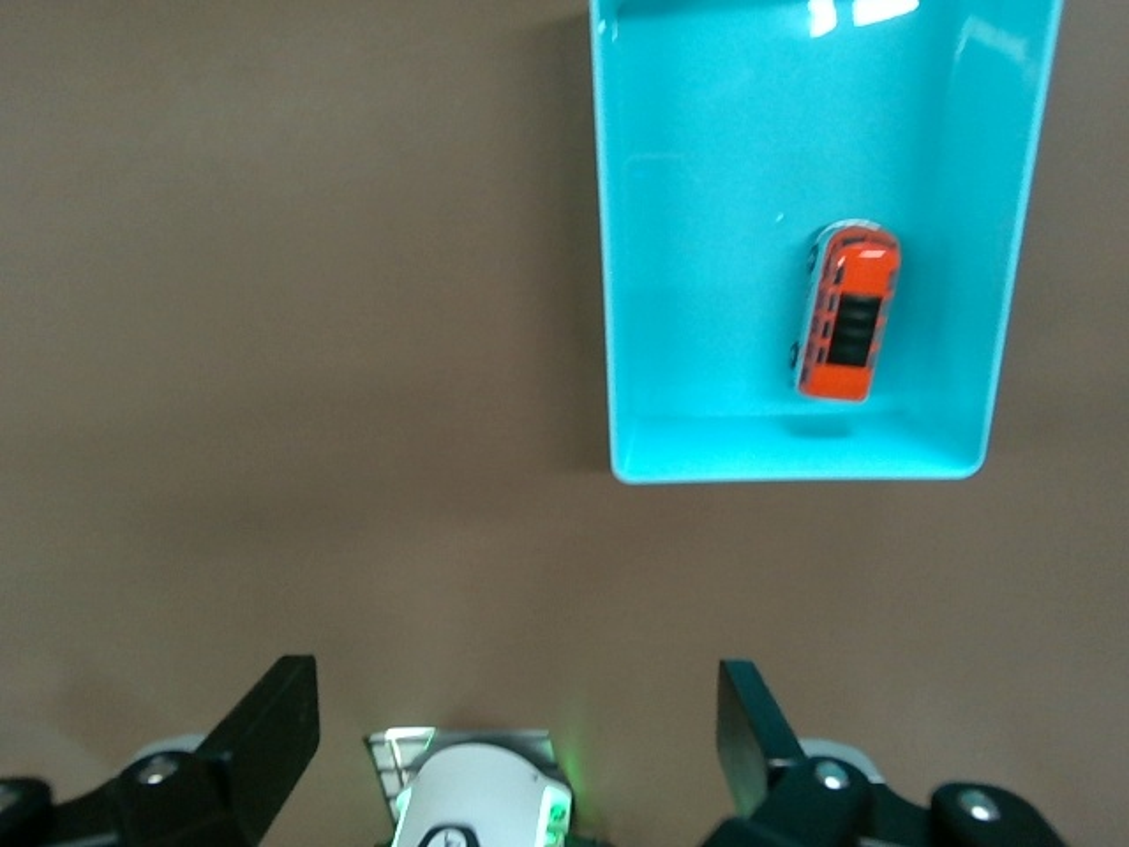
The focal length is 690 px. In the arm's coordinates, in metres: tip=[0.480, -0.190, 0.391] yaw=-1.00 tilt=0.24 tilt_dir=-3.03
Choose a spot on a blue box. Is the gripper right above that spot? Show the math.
Blue box: at (762, 122)
Spot straight below the gripper: (604, 338)
Gap right in the picture ≈ 0.109 m
Gap up in the picture ≈ 0.152 m
Picture right, in the arm's axes = (cos(yaw), sin(yaw)) = (cos(-1.00), sin(-1.00)) = (0.540, -0.841)
Picture up, in the arm's axes = (-sin(yaw), cos(yaw)) = (0.841, 0.540)
Move = gap right · picture right + gap up · picture up = 0.109 · (0.540, -0.841) + 0.152 · (0.841, 0.540) = (0.187, -0.010) m
New position = tip + move = (0.480, -0.190) + (0.187, -0.010) = (0.667, -0.200) m
Length of the move = √(0.187² + (-0.010)²) = 0.187 m
Lined up (within 0.02 m)? 0.187 ≥ 0.02, so no
